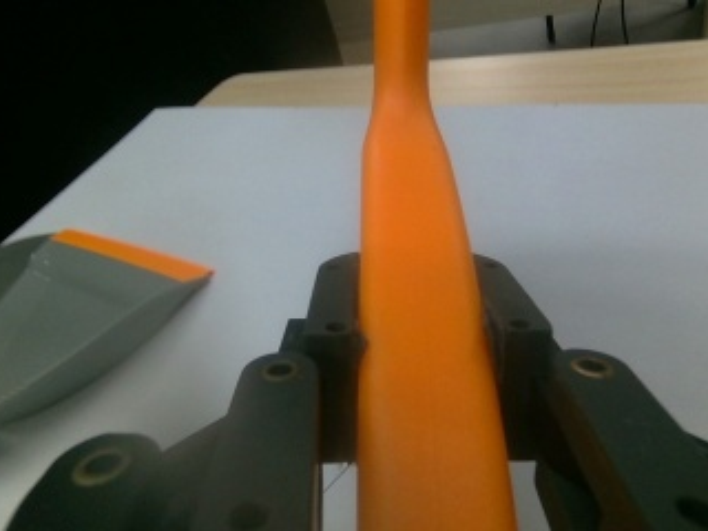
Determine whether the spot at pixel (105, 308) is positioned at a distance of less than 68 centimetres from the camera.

Yes.

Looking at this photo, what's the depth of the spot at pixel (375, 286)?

Seen from the camera, the spot at pixel (375, 286) lies at a depth of 9.1 centimetres.

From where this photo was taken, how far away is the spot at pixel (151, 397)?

Relative to the camera, the spot at pixel (151, 397) sits at a depth of 22.4 centimetres.

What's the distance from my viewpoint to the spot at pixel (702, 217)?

The z-distance from the camera to the spot at pixel (702, 217) is 18.5 centimetres.

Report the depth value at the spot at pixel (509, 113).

The distance from the camera to the spot at pixel (509, 113) is 27.6 centimetres.

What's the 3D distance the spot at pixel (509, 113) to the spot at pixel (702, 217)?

The spot at pixel (702, 217) lies at a distance from the spot at pixel (509, 113) of about 12.4 centimetres.

